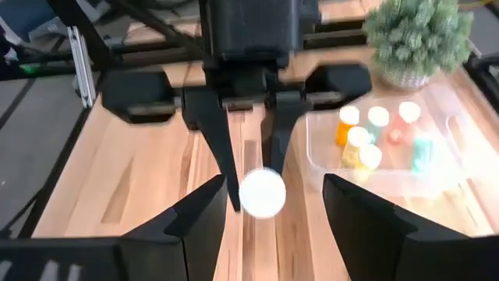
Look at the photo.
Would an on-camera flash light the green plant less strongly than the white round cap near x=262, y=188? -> yes
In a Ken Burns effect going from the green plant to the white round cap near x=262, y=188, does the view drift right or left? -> left
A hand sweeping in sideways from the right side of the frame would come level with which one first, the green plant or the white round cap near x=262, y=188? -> the green plant
